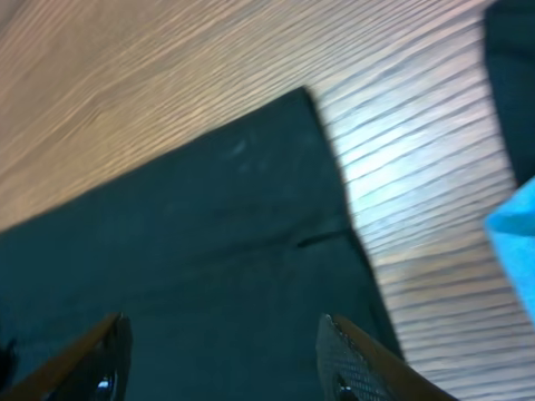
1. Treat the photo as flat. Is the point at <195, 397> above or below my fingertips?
Below.
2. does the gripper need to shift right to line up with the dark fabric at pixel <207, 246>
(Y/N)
N.
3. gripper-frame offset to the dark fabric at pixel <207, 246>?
Left by 1.3 centimeters; down by 8.1 centimeters; forward by 17.2 centimeters.
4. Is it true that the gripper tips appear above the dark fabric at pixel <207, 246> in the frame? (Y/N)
N.
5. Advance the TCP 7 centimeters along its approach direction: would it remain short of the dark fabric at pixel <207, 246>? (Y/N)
Y.
